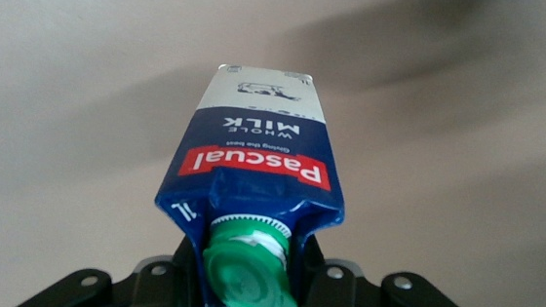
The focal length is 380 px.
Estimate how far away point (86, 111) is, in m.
0.45
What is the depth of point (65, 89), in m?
0.44
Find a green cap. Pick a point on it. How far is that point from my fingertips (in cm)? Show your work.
Where the fingertips would meet: pixel (252, 254), depth ≈ 16.4 cm
Green cap: pixel (246, 273), depth ≈ 12.0 cm
Ahead = object depth - fingertip depth = 12.0 - 16.4 = -4.4 cm
Right of the fingertips ≈ 0.1 cm
Down from the fingertips ≈ -1.1 cm
Total distance = sqrt(ahead^2 + right^2 + down^2) = sqrt((-4.4)^2 + 0.1^2 + (-1.1)^2) = 4.5 cm
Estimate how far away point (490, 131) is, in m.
0.48
